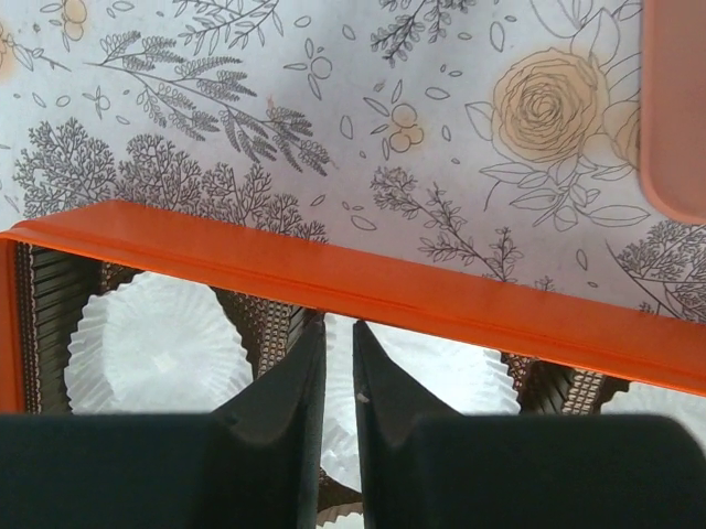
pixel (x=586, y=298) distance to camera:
18.8 centimeters.
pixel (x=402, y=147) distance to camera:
18.5 centimeters.
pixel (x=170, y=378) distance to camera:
21.4 centimeters.
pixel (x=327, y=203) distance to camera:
19.6 centimeters.
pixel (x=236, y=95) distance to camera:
19.0 centimeters.
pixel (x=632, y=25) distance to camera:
16.0 centimeters.
